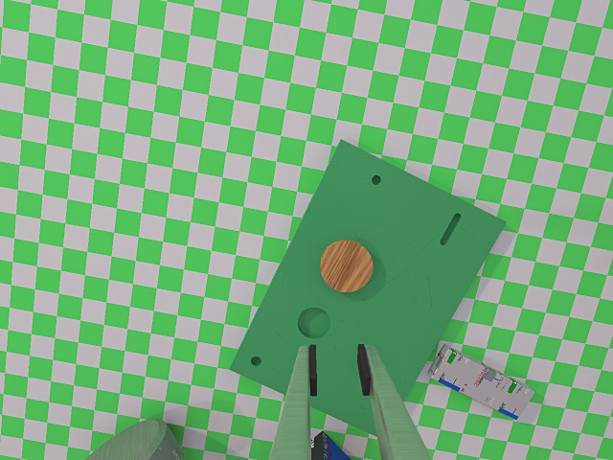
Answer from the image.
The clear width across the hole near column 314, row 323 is 26 millimetres.
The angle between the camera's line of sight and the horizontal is 82°.
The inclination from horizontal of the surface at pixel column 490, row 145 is 0°.
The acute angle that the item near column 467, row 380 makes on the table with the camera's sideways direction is 27°.
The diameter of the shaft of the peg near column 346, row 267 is 39 millimetres.
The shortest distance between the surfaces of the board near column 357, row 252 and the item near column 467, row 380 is 8 millimetres.
